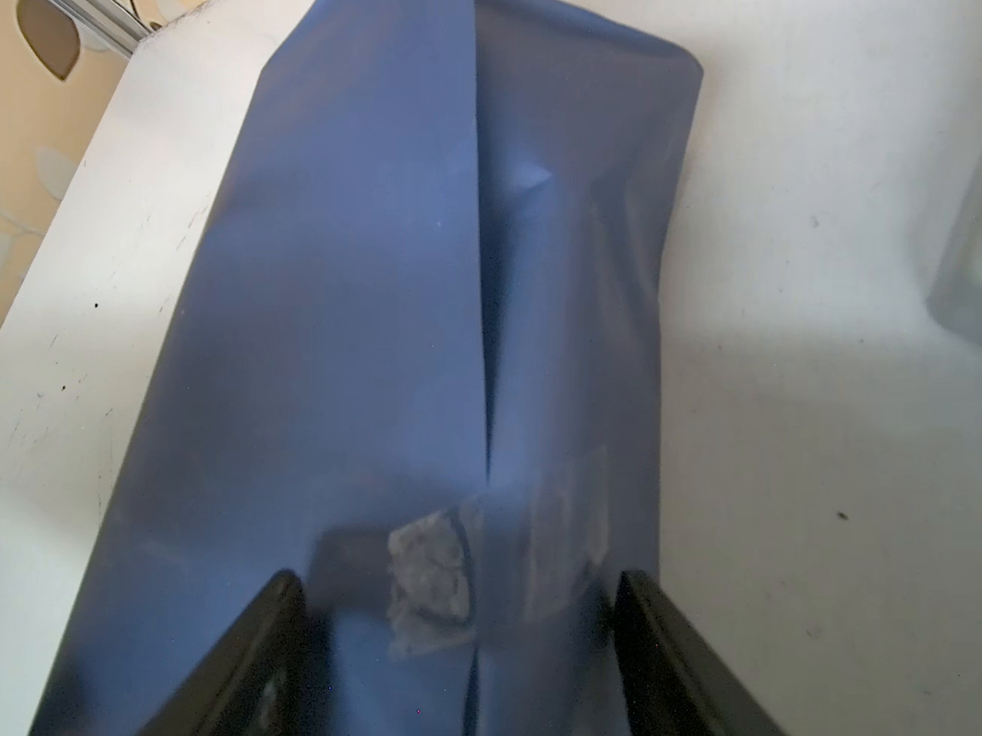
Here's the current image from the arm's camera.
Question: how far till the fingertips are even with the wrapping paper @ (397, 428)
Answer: Around 1.2 centimeters to go.

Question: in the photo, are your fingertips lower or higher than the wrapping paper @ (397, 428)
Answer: The fingertips are lower in the photo.

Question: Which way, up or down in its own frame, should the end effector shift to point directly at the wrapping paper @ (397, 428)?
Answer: Shift up.

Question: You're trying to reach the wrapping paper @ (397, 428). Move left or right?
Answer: Going by the photo, left.

